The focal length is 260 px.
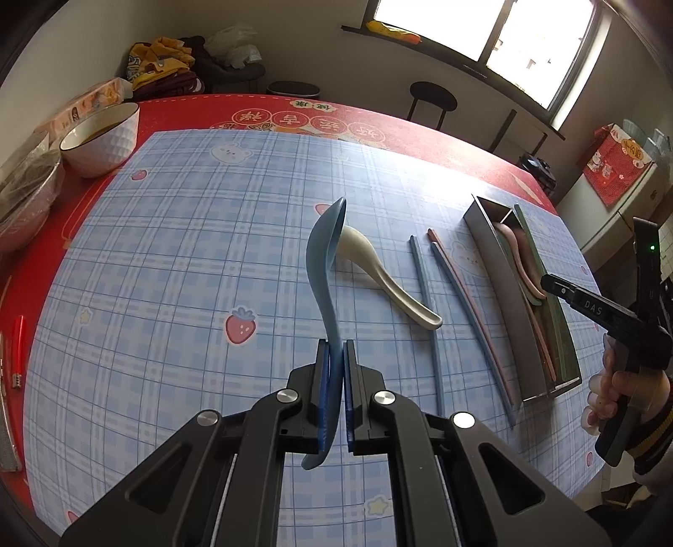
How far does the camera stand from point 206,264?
213 mm

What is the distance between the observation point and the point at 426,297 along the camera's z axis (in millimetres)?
240

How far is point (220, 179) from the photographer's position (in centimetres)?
27.8

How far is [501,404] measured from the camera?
0.642 ft

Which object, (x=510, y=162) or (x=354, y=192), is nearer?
(x=354, y=192)

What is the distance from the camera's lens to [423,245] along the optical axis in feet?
0.939

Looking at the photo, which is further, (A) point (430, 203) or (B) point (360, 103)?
(B) point (360, 103)

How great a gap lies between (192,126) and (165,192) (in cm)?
19.2

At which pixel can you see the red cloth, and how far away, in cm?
(379, 122), 47.3 cm

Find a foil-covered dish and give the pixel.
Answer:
[25, 198]

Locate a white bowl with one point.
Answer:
[104, 139]

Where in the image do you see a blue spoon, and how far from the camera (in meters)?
(324,261), 0.119 meters

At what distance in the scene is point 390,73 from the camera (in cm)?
91.3

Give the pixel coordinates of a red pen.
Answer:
[17,349]

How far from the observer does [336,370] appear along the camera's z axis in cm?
10.7

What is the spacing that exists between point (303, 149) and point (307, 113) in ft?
0.517

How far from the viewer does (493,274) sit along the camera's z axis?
0.908 feet

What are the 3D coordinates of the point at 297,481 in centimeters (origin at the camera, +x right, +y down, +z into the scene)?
(-2.6, 13.9, 13.7)

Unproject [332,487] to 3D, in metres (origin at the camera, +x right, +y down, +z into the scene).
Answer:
(-0.002, 0.145, 0.139)

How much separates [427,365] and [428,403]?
3.5 cm

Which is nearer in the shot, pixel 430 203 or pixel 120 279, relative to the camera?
pixel 120 279

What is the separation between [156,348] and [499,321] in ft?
1.115
